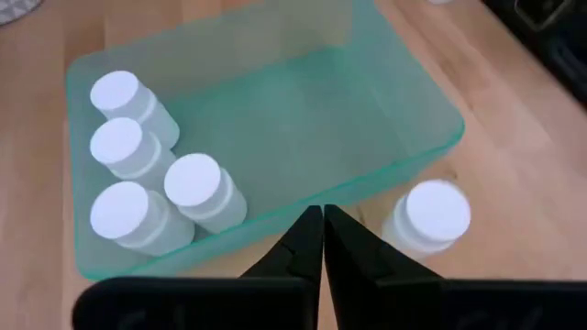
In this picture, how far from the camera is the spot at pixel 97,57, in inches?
9.4 inches.

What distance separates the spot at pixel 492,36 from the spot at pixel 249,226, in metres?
0.326 metres.

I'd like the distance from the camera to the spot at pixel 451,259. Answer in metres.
0.218 metres.

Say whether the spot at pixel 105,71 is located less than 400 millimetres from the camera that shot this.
Yes.

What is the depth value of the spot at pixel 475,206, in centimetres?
23.5 centimetres.

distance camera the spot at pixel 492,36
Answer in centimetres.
31.5 centimetres.

